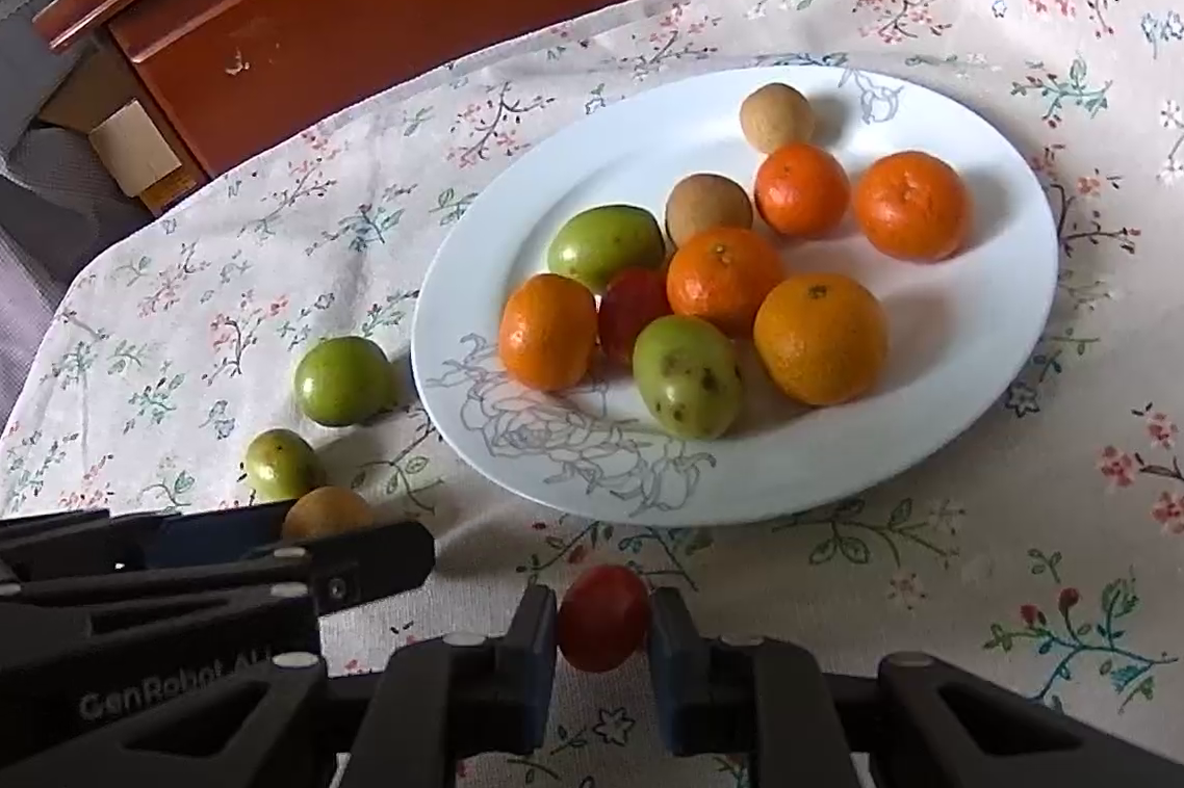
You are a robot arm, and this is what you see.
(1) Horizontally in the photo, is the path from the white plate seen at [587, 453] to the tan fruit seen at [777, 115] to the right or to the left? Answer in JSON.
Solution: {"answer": "right"}
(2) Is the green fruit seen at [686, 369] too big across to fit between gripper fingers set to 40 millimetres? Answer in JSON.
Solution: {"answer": false}
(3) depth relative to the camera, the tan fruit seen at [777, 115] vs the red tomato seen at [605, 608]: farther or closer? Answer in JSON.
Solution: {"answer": "farther"}
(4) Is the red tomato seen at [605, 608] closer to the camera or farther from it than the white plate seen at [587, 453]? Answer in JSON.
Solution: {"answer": "closer"}
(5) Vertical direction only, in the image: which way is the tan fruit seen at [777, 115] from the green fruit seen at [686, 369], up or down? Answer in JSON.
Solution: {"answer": "up"}
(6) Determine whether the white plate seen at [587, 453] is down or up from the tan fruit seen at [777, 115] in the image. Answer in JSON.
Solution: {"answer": "down"}
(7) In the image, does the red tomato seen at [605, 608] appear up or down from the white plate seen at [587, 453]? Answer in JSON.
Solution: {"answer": "down"}
